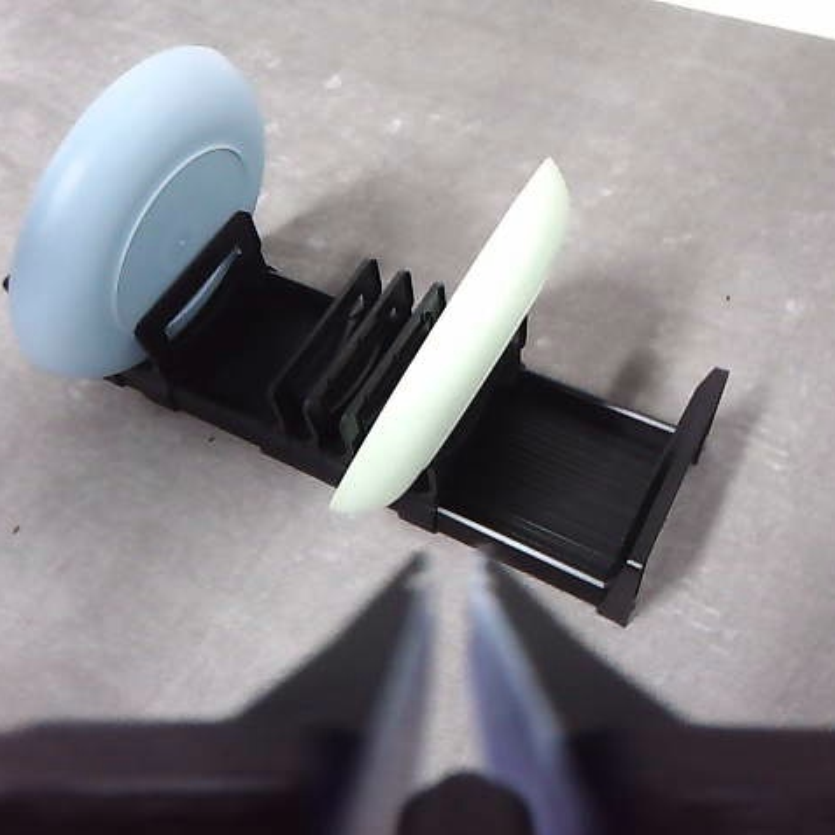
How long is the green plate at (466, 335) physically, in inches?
6.7 in.
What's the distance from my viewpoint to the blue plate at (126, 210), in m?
0.368 m.
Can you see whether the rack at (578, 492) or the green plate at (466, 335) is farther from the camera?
The rack.
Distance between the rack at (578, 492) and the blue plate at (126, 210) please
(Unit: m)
0.274 m.
